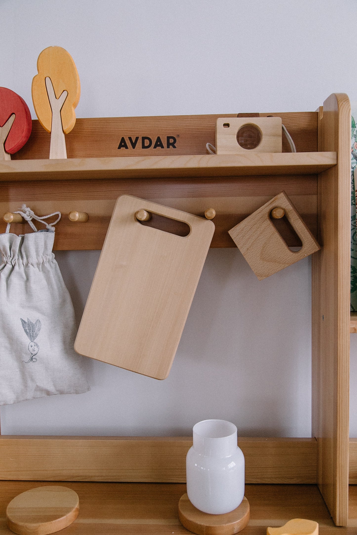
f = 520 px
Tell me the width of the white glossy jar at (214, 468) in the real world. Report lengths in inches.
about 3.3 inches
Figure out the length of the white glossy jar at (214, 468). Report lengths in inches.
about 5.4 inches
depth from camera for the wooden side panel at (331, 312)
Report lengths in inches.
about 29.7 inches
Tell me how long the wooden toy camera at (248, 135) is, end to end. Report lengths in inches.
about 3.9 inches
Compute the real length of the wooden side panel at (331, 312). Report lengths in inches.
about 24.4 inches
